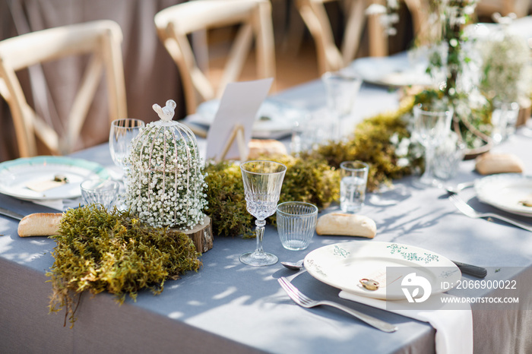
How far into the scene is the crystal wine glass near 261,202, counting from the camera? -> 1.422 m
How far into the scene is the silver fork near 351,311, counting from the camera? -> 1.289 m
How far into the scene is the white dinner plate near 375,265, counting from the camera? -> 1.427 m
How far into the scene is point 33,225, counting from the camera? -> 1.501 m
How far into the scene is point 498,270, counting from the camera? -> 1.450 m
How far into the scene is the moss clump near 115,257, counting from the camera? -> 1.355 m
